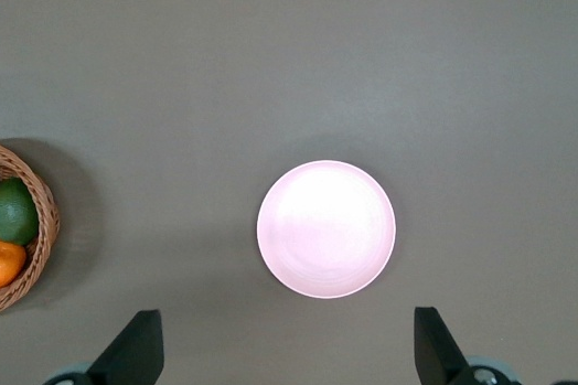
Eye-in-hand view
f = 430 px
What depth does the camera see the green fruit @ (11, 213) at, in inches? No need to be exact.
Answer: Approx. 22 inches.
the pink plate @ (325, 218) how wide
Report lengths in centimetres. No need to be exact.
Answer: Approx. 19 centimetres.
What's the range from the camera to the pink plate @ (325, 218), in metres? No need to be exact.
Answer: Approx. 0.62 metres.
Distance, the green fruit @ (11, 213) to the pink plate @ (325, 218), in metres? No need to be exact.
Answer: Approx. 0.42 metres.
